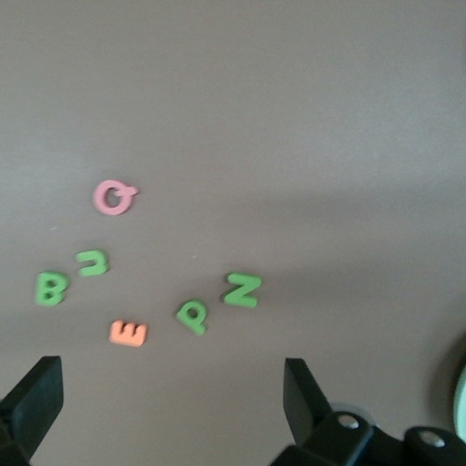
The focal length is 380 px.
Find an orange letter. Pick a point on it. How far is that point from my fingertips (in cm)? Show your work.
Where the fingertips would meet: pixel (172, 379), depth: about 16.4 cm
Orange letter: pixel (129, 334), depth: about 36.5 cm
Forward = object depth - fingertip depth = 36.5 - 16.4 = 20.1 cm
Right of the fingertips: about -5.4 cm
Down from the fingertips: about 3.2 cm
Distance = sqrt(forward^2 + right^2 + down^2) = sqrt(20.1^2 + (-5.4)^2 + 3.2^2) = 21.1 cm
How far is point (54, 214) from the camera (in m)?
0.35
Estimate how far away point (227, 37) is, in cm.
34.0
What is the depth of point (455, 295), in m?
0.38
